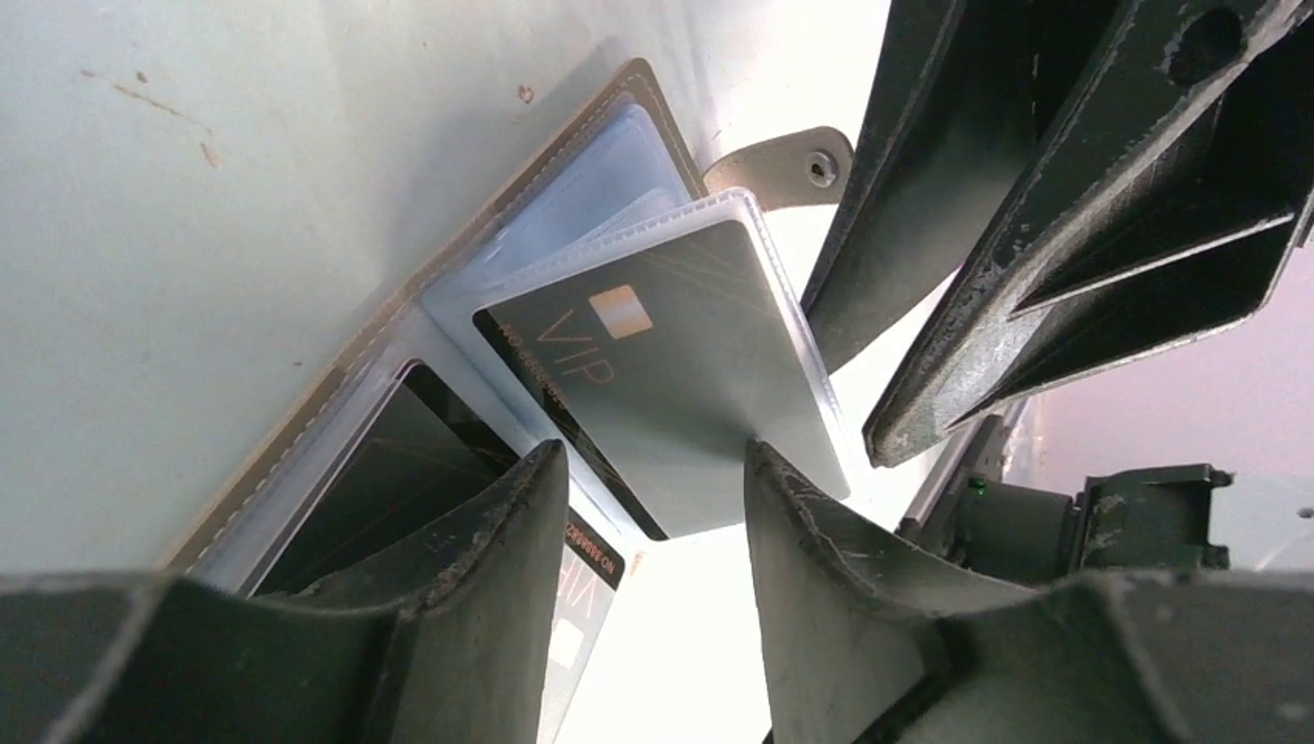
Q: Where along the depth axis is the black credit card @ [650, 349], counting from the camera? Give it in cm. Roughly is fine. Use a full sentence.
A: In this image, the depth of the black credit card @ [650, 349] is roughly 13 cm.
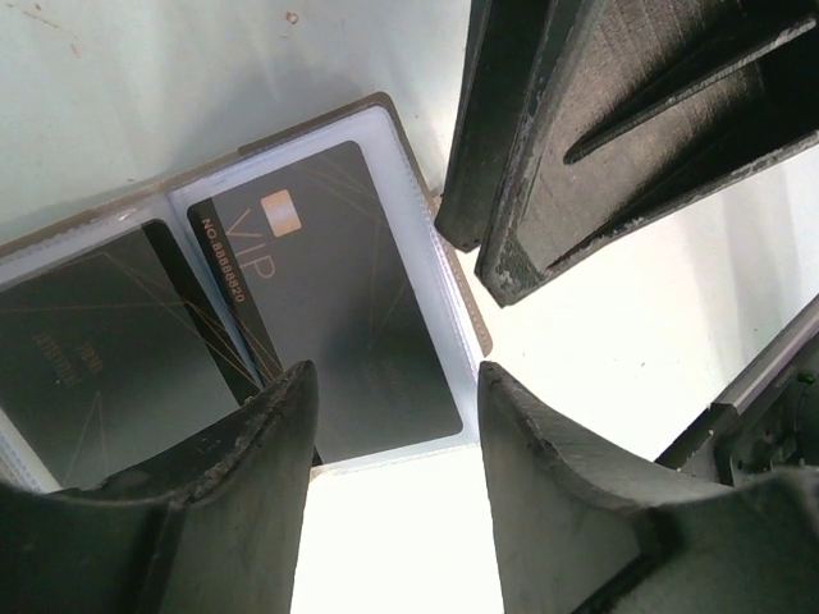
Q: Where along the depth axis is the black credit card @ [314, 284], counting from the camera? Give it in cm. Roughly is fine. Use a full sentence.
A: In this image, the depth of the black credit card @ [314, 284] is roughly 15 cm.
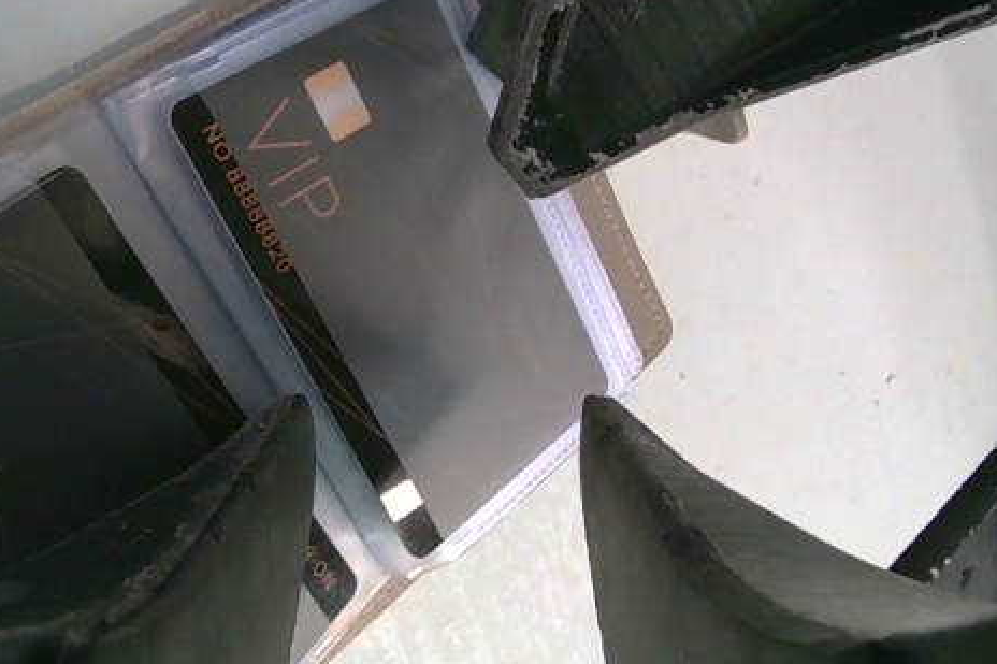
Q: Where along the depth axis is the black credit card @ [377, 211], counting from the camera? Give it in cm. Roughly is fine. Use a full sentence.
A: In this image, the depth of the black credit card @ [377, 211] is roughly 15 cm.
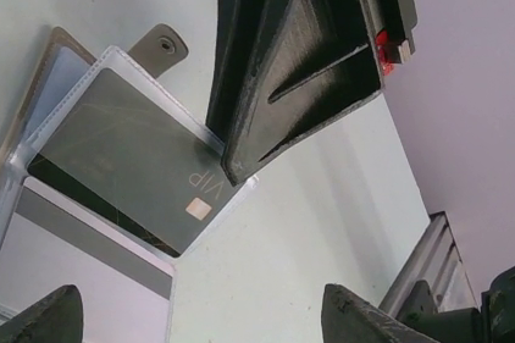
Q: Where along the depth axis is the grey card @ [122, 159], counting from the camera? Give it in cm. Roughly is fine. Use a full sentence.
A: In this image, the depth of the grey card @ [122, 159] is roughly 22 cm.
